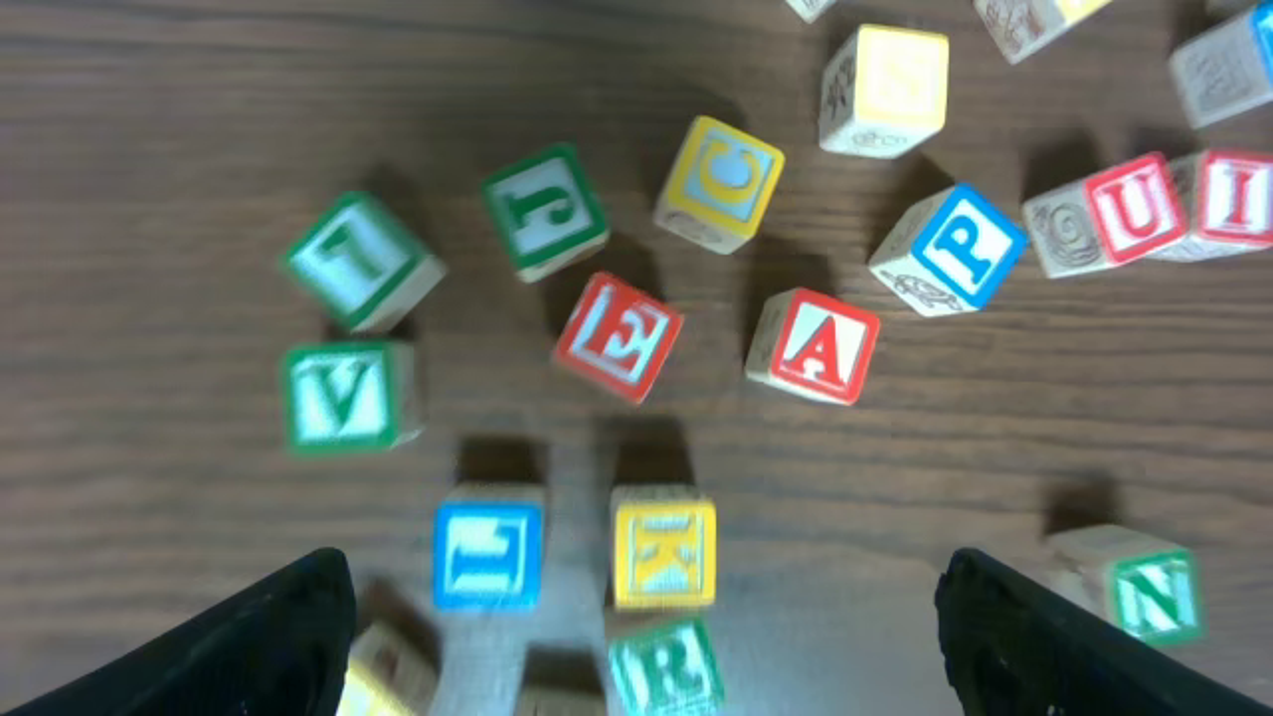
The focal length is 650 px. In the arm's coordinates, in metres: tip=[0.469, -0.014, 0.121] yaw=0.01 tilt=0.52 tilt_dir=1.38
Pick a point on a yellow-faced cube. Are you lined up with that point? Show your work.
Yellow-faced cube: at (665, 524)
Going straight down, the gripper lands at: (595, 476)
Gap right in the picture ≈ 0.020 m
Gap up in the picture ≈ -0.010 m
Picture right, in the arm's axes = (cos(yaw), sin(yaw)) = (cos(0.01), sin(0.01)) = (1.000, 0.010)
Picture up, in the arm's axes = (-sin(yaw), cos(yaw)) = (-0.010, 1.000)
Move = gap right × picture right + gap up × picture up = 0.020 × (1.000, 0.010) + (-0.010) × (-0.010, 1.000) = (0.020, -0.010) m
New position = tip + move = (0.469, -0.014) + (0.020, -0.010) = (0.489, -0.024) m
Distance to move = √(0.020² + (-0.010)²) = 0.022 m
Lined up (within 0.02 m)? 0.022 ≥ 0.02, so no
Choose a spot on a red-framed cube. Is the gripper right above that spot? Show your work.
Red-framed cube: at (621, 335)
Going straight down, the gripper lands at: (595, 476)
Gap right in the picture ≈ 0.005 m
Gap up in the picture ≈ 0.046 m
Picture right, in the arm's axes = (cos(yaw), sin(yaw)) = (cos(0.01), sin(0.01)) = (1.000, 0.010)
Picture up, in the arm's axes = (-sin(yaw), cos(yaw)) = (-0.010, 1.000)
Move = gap right × picture right + gap up × picture up = 0.005 × (1.000, 0.010) + 0.046 × (-0.010, 1.000) = (0.005, 0.046) m
New position = tip + move = (0.469, -0.014) + (0.005, 0.046) = (0.474, 0.032) m
Distance to move = √(0.005² + 0.046²) = 0.046 m
Lined up (within 0.02 m)? 0.046 ≥ 0.02, so no
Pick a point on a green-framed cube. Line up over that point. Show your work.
Green-framed cube: at (542, 199)
Going straight down, the gripper lands at: (595, 476)
Gap right in the picture ≈ -0.018 m
Gap up in the picture ≈ 0.085 m
Picture right, in the arm's axes = (cos(yaw), sin(yaw)) = (cos(0.01), sin(0.01)) = (1.000, 0.010)
Picture up, in the arm's axes = (-sin(yaw), cos(yaw)) = (-0.010, 1.000)
Move = gap right × picture right + gap up × picture up = -0.018 × (1.000, 0.010) + 0.085 × (-0.010, 1.000) = (-0.019, 0.085) m
New position = tip + move = (0.469, -0.014) + (-0.019, 0.085) = (0.450, 0.071) m
Distance to move = √((-0.019)² + 0.085²) = 0.087 m
Lined up before moving (within 0.02 m)? 0.087 ≥ 0.02, so no
